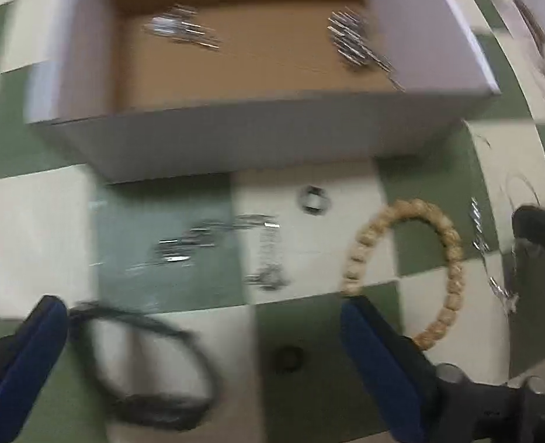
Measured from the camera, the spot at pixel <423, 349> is 17 centimetres away.
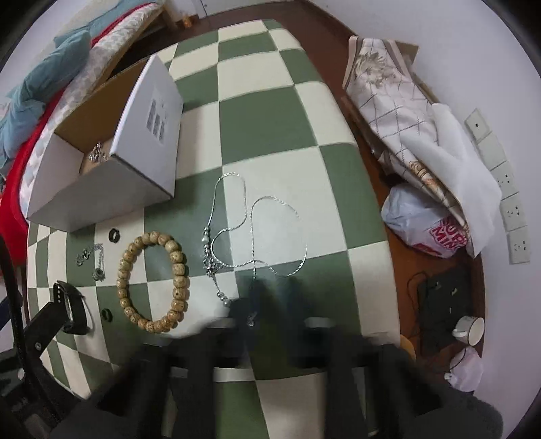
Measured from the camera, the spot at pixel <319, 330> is 8 centimetres away.
